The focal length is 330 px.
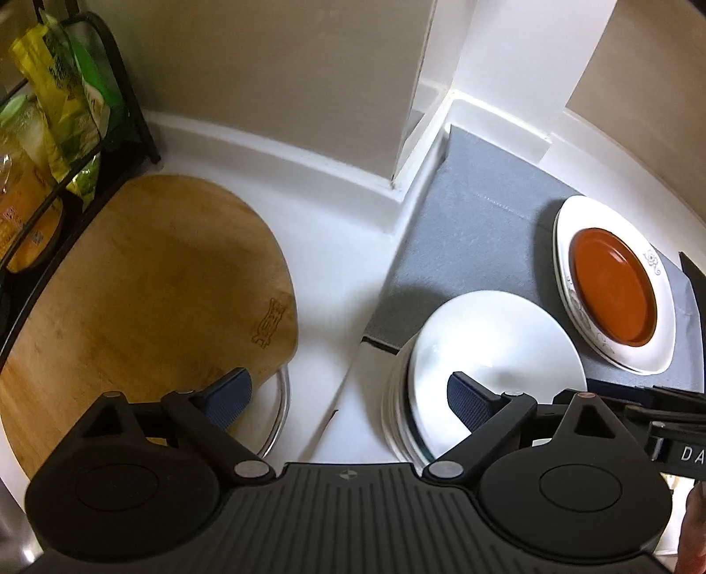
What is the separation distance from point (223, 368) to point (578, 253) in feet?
1.179

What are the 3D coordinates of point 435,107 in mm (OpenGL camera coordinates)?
(90, 199, -300)

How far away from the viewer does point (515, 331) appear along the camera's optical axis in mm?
180

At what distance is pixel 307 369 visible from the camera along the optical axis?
9.62 inches

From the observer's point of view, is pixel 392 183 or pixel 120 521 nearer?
pixel 120 521

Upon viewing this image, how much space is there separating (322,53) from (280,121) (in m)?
0.084

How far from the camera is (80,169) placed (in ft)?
0.739

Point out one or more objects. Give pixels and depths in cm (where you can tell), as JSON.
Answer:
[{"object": "metal-rimmed lid", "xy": [283, 411], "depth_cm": 22.6}, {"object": "brown plate", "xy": [613, 287], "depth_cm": 28.8}, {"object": "round wooden board", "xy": [146, 300], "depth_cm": 23.9}, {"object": "grey mat", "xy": [477, 230], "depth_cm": 30.9}, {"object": "flowered white plate", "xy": [662, 349]}]

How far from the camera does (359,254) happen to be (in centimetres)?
29.0

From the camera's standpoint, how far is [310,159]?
26.7 cm

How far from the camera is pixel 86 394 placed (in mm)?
198

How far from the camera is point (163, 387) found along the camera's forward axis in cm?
21.2

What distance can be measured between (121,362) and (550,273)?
1.349 ft

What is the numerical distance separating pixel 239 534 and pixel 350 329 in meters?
0.222

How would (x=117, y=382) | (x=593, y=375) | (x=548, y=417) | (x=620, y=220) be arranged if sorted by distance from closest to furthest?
(x=548, y=417) < (x=117, y=382) < (x=593, y=375) < (x=620, y=220)

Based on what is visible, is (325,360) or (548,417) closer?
(548,417)

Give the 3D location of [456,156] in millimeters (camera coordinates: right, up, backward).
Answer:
(121, 160, -340)

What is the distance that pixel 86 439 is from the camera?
0.189 ft
